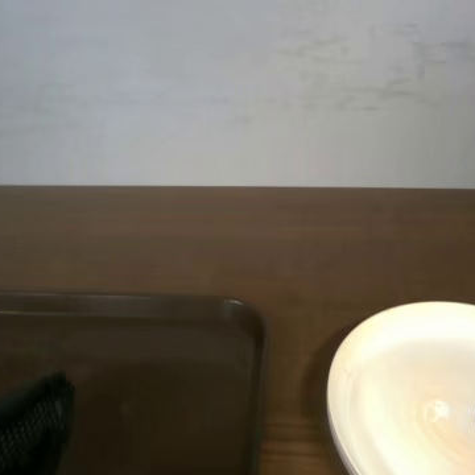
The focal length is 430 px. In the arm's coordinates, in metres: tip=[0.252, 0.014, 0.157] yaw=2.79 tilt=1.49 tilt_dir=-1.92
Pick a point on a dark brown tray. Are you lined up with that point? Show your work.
Dark brown tray: pixel (158, 355)
Spot straight below the gripper: below the picture
Offset right in the picture ≈ -0.096 m
Offset up in the picture ≈ 0.182 m
Picture right, in the arm's axes = (cos(yaw), sin(yaw)) = (cos(2.79), sin(2.79)) = (-0.939, 0.344)
Picture up, in the arm's axes = (-sin(yaw), cos(yaw)) = (-0.344, -0.939)
Move = offset right · picture right + offset up · picture up = -0.096 · (-0.939, 0.344) + 0.182 · (-0.344, -0.939) = (0.028, -0.204) m
Target = tip + move = (0.252, 0.014) + (0.028, -0.204) = (0.280, -0.190) m
Distance to move = √(0.028² + (-0.204)²) = 0.206 m
Lined up (within 0.02 m)? 0.206 ≥ 0.02, so no
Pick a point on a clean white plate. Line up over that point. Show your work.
Clean white plate: pixel (416, 358)
Spot straight below the gripper: below the picture
Offset right in the picture ≈ 0.102 m
Offset up in the picture ≈ 0.167 m
Picture right, in the arm's axes = (cos(yaw), sin(yaw)) = (cos(2.79), sin(2.79)) = (-0.939, 0.344)
Picture up, in the arm's axes = (-sin(yaw), cos(yaw)) = (-0.344, -0.939)
Move = offset right · picture right + offset up · picture up = 0.102 · (-0.939, 0.344) + 0.167 · (-0.344, -0.939) = (-0.153, -0.122) m
Target = tip + move = (0.252, 0.014) + (-0.153, -0.122) = (0.099, -0.108) m
Distance to move = √((-0.153)² + (-0.122)²) = 0.196 m
Already lined up (within 0.02 m)? 0.196 ≥ 0.02, so no
